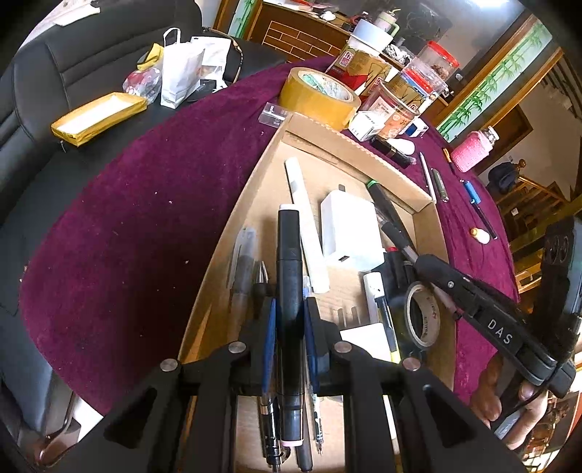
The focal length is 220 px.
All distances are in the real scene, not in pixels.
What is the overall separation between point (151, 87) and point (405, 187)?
34.48 inches

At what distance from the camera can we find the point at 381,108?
0.934 ft

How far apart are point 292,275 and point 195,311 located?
0.055m

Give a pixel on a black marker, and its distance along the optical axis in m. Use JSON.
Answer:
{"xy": [289, 262], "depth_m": 0.123}

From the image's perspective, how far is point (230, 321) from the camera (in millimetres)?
126

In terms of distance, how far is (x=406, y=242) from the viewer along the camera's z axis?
0.192m

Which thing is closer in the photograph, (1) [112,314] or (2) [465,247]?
(1) [112,314]

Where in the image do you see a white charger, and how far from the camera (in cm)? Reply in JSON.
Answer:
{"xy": [349, 229], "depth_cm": 16.6}

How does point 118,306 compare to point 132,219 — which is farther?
point 132,219

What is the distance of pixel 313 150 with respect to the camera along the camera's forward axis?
0.748ft

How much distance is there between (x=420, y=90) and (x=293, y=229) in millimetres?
317

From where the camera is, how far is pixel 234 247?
14.7 centimetres

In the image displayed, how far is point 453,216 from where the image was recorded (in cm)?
34.0

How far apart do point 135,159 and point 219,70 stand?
0.913 m

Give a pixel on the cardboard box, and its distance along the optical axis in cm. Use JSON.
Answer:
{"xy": [349, 149], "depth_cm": 21.9}

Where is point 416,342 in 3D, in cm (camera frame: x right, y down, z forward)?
(9.4, 7.2, 13.5)

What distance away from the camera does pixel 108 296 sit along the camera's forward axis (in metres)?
0.107

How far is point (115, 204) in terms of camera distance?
0.429 feet

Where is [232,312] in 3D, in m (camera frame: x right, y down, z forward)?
(-0.035, 0.041, 0.128)

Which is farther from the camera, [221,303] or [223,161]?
[223,161]

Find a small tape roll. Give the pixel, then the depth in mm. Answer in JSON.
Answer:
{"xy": [424, 320], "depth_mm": 164}
